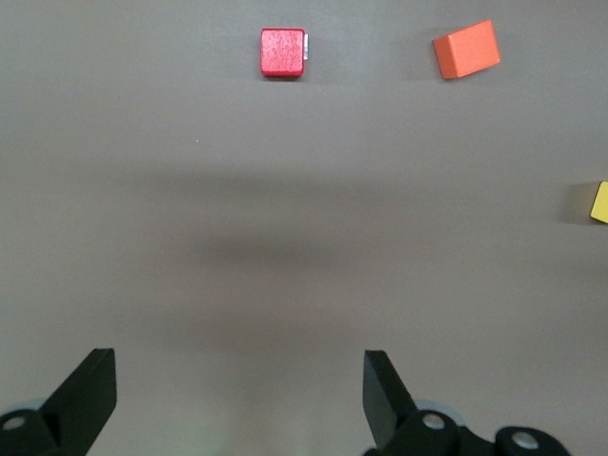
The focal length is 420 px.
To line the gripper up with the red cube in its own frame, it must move 20.2 cm up.
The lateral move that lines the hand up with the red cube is 2.8 cm right.
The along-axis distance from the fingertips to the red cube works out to 33.8 cm.
